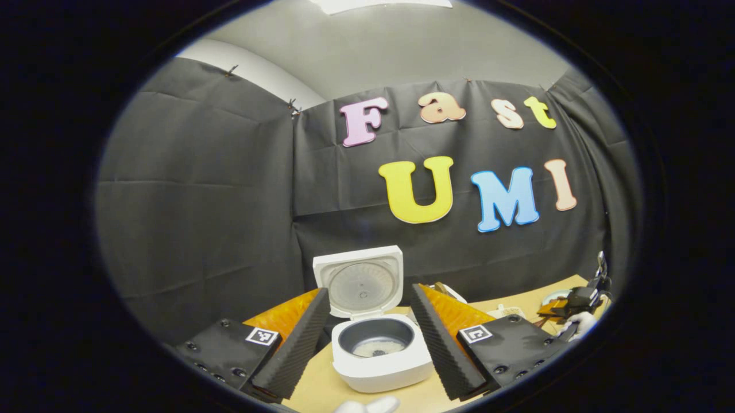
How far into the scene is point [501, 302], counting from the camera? 0.569 m
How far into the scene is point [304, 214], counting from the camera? 1.001 m
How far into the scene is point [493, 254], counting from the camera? 0.711 m
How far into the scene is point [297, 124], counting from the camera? 1.067 m
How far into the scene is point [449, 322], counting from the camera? 0.081 m
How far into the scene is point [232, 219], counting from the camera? 0.632 m
